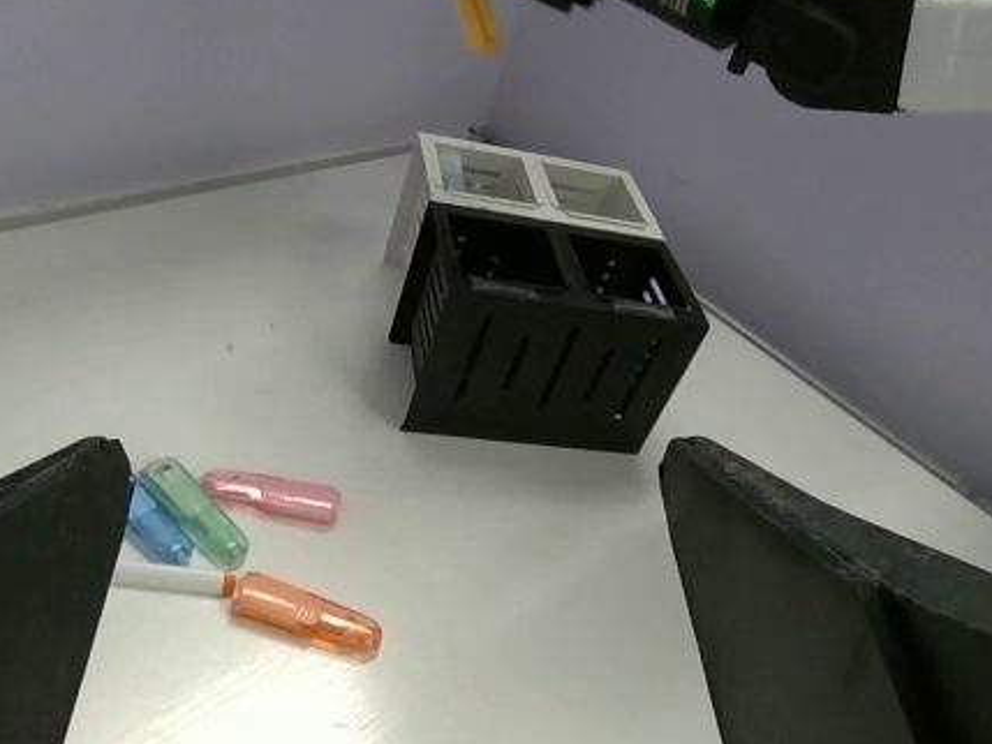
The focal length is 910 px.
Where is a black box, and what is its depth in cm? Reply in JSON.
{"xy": [551, 331], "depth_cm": 60.3}
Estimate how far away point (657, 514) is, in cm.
65.1
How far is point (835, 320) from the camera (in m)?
0.861
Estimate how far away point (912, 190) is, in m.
0.782
